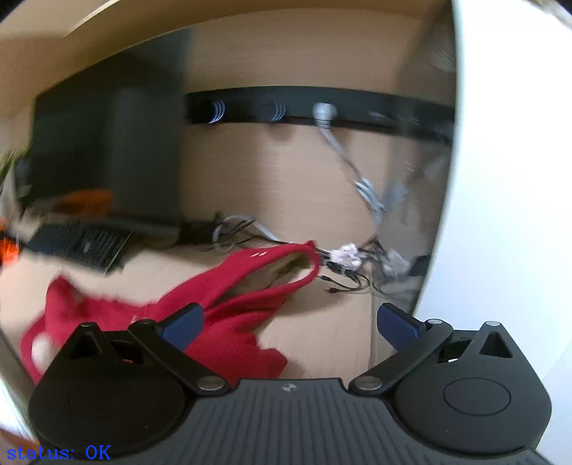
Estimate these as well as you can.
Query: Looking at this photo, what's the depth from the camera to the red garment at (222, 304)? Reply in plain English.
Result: The camera is 13.9 inches from the red garment at (222, 304).
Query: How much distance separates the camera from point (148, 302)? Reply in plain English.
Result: 15.4 inches or so.
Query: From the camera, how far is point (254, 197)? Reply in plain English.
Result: Depth: 24.2 inches.
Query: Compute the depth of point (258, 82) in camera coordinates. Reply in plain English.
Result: Somewhere near 20.1 inches.
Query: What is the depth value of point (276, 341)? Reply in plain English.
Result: Estimated at 14.1 inches.
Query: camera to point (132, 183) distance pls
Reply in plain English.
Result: 18.7 inches.
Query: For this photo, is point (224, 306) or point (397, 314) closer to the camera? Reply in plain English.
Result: It looks like point (397, 314) is nearer.
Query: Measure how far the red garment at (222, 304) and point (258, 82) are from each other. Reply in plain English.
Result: Approximately 18.0 inches.
